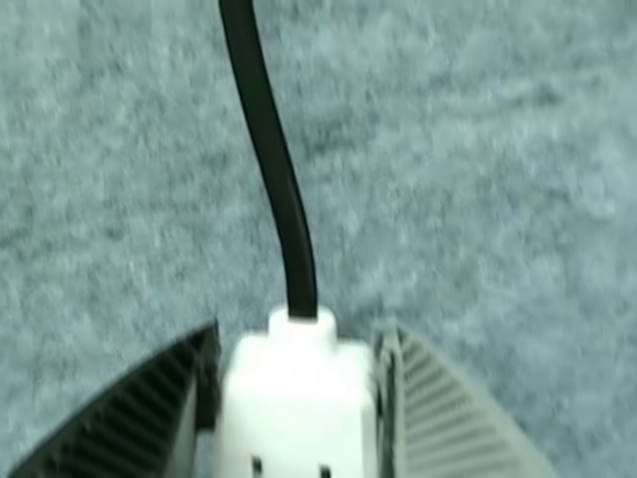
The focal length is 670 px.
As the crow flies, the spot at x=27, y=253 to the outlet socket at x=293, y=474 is 0.070 m.
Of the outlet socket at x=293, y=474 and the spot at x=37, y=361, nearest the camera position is the outlet socket at x=293, y=474.
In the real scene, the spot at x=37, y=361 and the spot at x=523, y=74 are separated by 0.116 m, point to point.
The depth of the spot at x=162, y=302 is 0.139 m.
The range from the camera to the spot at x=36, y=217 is 0.134 m.
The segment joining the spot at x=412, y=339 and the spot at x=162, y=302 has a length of 0.052 m.
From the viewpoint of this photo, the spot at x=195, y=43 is 0.130 m away.
